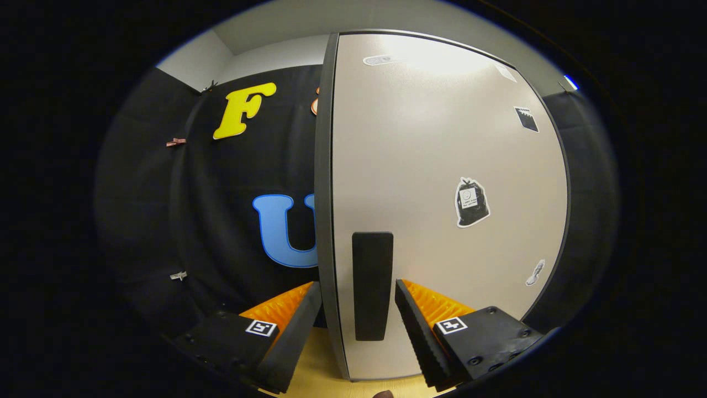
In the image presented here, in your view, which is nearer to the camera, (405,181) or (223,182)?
(405,181)

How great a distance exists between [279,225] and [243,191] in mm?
234

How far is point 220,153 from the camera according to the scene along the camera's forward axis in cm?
61.5

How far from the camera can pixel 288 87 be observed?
616 mm

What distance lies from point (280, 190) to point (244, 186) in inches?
6.84

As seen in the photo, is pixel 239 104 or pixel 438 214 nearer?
pixel 438 214

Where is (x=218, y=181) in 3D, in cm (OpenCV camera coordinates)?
(-61.3, -12.4, 61.9)

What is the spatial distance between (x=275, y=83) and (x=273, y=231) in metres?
0.793

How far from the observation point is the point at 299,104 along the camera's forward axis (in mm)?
609

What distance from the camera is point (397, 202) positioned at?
0.183m

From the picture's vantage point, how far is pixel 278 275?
63.9 centimetres

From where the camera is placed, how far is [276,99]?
61.9 cm

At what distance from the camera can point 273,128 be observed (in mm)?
627

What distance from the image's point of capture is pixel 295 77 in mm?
610

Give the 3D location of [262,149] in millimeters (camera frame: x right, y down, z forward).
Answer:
(-388, -264, 630)

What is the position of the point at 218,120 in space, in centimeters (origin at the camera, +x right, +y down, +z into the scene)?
(-70.0, -49.6, 60.2)

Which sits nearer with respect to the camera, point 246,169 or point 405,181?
point 405,181

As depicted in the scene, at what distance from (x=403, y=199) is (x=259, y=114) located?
0.799 meters

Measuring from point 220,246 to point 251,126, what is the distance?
62.1cm

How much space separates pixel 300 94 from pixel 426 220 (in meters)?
0.777

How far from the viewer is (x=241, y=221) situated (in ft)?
2.055
